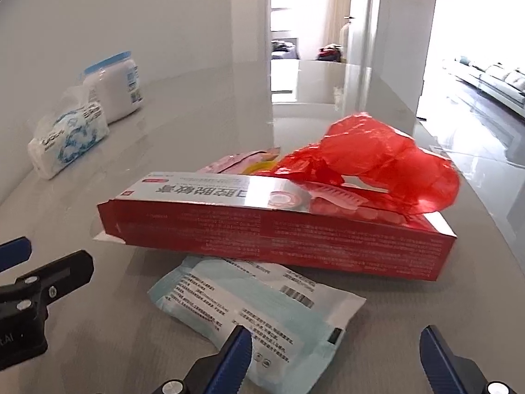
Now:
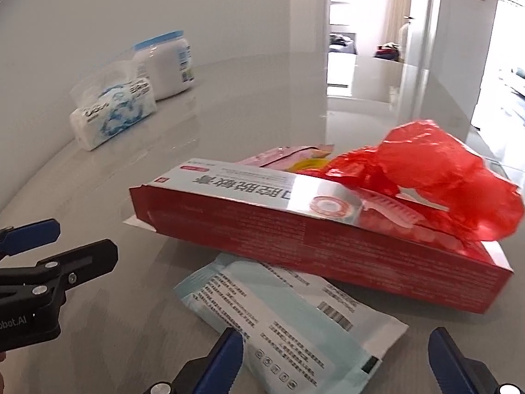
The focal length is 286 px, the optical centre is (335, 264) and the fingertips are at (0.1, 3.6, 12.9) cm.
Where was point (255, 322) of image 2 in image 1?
[225, 311]
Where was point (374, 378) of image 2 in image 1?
[340, 348]
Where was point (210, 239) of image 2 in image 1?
[177, 242]
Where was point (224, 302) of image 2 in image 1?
[195, 298]
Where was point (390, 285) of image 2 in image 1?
[343, 263]
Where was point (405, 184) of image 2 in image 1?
[347, 171]
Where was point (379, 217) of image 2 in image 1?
[326, 203]
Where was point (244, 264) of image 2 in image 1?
[209, 262]
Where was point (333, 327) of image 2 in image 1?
[297, 307]
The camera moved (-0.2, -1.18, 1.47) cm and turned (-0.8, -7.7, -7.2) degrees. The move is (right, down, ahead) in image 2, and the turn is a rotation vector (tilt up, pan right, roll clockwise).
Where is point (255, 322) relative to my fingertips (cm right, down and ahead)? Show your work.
In image 1: (225, 311)
Lens distortion: small
Corrected for the turn = (225, 311) rotated by (0.8, 7.7, 7.2) degrees = (263, 294)
Disparity in y = 294 − 322 = -28 px
Pixels from centre = 294 − 264 = 30 px
Depth = (focal length × move down − pixels from centre × move ahead) / disparity = (286 × (-1.18) − 30 × 1.47) / (-28) = (-337.48 − 44.1) / (-28) = -381.58 / (-28) = 13.6 cm
Right of the camera ≈ -4.0 cm
Down from the camera ≈ 2.9 cm
From the fingertips = (right, down, depth) − fingertips = (-4.0, 2.9, 13.6) − (0.1, 3.6, 12.9) = (-4.1, -0.7, 0.7) cm
Between the fingers? maybe
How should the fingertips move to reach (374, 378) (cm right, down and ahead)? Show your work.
In image 1: (340, 348)
Lens distortion: too large to triangulate
Depth ≈ 14.1 cm
Right of the camera ≈ 2.0 cm
Down from the camera ≈ 6.0 cm
From the fingertips = (right, down, depth) − fingertips = (2.0, 6.0, 14.1) − (0.1, 3.6, 12.9) = (1.9, 2.4, 1.2) cm
Between the fingers? no
